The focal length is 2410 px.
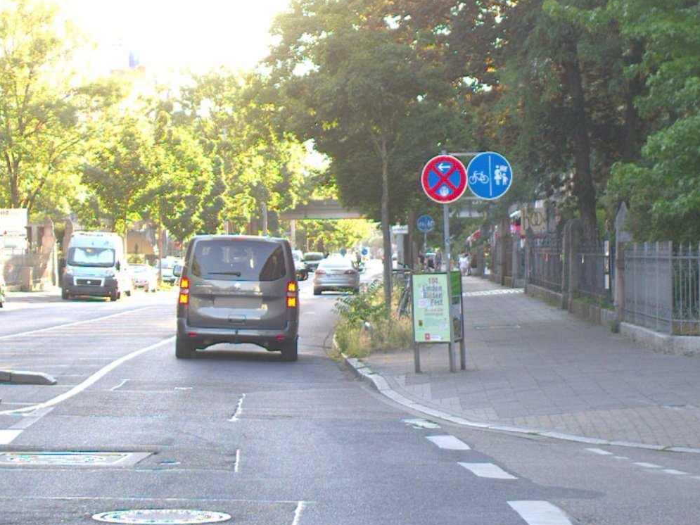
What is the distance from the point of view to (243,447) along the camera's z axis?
63.0 feet

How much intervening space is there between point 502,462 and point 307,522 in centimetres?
455

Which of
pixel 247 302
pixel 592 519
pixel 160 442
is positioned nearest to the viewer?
pixel 592 519

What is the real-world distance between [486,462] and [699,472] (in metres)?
1.69

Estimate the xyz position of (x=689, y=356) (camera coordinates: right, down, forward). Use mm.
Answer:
(4345, 1200, 31029)

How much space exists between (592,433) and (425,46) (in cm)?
3203

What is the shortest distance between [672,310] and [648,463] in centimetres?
1589

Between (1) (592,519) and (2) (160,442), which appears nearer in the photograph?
(1) (592,519)

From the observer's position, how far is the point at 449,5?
4912 centimetres

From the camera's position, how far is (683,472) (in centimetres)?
1707

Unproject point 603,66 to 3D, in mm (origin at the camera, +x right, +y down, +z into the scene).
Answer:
(5211, -3999, 49769)

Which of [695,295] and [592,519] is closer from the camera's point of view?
[592,519]

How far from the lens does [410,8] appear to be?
50008mm

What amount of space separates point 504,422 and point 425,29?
27.1 m

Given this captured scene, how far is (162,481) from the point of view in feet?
52.4

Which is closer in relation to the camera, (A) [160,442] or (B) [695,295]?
(A) [160,442]

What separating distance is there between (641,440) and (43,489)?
244 inches

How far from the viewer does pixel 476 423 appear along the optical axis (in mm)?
22556

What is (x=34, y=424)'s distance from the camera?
21226 mm

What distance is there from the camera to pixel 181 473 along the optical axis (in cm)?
1664

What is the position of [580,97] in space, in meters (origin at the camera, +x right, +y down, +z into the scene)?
(4.60, -3.27, 48.31)

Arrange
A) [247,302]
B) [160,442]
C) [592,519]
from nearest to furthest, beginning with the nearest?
[592,519]
[160,442]
[247,302]

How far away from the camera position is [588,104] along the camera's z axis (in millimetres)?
48319
